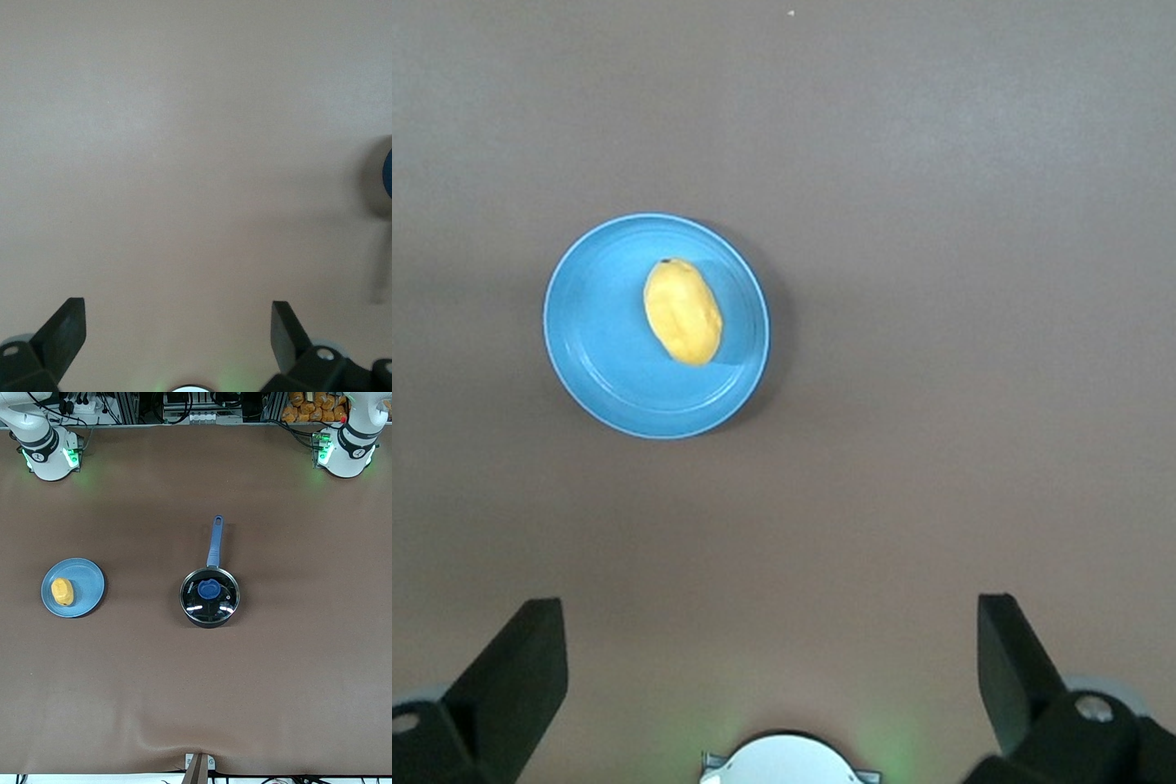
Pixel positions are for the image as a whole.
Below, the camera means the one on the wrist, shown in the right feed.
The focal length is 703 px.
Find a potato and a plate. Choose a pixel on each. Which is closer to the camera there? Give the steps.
Potato: at (682, 312), depth: about 55.1 cm
Plate: at (607, 358), depth: about 62.9 cm
Depths: 55.1 < 62.9
Answer: potato
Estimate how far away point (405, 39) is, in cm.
58.7
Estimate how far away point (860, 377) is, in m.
0.620
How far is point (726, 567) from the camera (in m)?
0.670
